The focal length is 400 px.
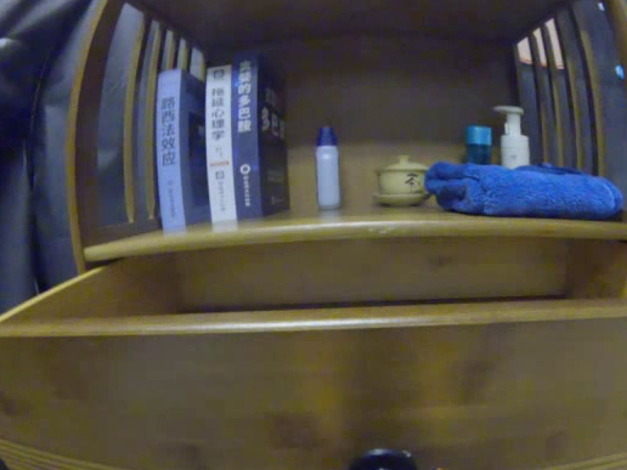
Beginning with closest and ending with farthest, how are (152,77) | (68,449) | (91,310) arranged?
(68,449)
(91,310)
(152,77)

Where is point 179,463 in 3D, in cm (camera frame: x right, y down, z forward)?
(-7.2, 11.9, 15.5)

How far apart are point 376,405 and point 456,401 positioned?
3.2 cm

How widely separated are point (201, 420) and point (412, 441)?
9.1 cm

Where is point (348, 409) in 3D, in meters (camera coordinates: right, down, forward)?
(0.012, 0.076, 0.138)

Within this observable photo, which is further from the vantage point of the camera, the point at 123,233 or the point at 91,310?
the point at 123,233

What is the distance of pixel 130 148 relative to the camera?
0.442 meters

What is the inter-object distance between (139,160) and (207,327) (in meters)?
0.408

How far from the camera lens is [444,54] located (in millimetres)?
641

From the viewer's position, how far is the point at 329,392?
0.138 m

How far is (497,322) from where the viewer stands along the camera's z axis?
12.5cm

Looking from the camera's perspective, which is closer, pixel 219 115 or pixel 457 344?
pixel 457 344

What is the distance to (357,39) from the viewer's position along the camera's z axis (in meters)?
0.659

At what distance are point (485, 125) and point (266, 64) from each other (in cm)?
38.4

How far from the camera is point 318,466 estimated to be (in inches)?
5.68

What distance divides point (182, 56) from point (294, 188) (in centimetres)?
34.8

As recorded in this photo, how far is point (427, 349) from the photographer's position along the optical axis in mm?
130

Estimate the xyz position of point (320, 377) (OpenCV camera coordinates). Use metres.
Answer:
(0.001, 0.059, 0.137)

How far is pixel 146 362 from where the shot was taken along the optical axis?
0.147 m

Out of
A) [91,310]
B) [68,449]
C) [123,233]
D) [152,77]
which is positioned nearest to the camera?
[68,449]

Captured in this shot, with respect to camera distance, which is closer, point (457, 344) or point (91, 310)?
point (457, 344)

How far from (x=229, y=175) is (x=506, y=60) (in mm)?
546

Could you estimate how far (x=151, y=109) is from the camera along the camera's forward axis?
489 millimetres
